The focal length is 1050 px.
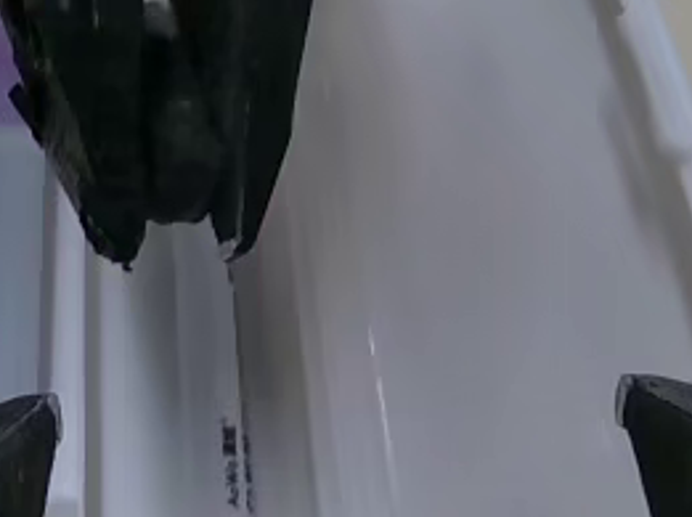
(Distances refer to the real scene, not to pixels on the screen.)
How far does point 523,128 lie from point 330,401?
74 mm

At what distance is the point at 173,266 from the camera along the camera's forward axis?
236mm

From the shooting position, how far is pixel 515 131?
19.5 centimetres

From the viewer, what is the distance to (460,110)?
8.32 inches

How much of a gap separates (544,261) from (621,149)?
2.3 cm

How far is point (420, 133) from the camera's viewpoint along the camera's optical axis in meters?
0.222

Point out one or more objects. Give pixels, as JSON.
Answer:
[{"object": "lid", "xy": [523, 263]}]

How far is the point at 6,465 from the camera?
0.083 meters

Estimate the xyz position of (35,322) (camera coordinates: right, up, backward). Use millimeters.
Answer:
(-66, -14, -218)

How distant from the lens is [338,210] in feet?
0.810

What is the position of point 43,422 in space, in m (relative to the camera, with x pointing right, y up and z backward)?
(-0.028, -0.015, -0.095)

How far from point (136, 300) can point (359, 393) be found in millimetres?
54

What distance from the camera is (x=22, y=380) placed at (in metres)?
0.210

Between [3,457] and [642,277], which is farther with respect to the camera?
[642,277]

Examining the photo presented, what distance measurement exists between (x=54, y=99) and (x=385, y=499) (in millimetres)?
112

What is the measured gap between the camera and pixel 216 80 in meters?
0.147
